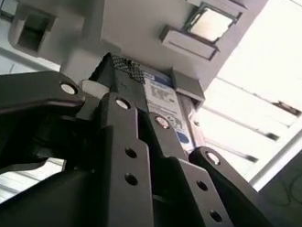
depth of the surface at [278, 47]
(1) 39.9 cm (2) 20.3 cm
(1) 39.9 cm

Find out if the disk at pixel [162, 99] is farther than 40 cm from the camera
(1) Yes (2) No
(2) No

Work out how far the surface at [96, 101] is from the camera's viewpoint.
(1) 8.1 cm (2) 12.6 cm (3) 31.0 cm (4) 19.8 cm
(2) 12.6 cm

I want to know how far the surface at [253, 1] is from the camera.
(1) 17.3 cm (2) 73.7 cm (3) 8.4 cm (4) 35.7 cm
(4) 35.7 cm

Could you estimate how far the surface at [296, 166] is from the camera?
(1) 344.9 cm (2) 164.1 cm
(2) 164.1 cm

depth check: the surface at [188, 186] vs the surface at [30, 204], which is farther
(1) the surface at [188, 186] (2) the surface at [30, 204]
(1) the surface at [188, 186]

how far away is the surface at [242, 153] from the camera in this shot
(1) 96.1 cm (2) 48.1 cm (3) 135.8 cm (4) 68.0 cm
(2) 48.1 cm

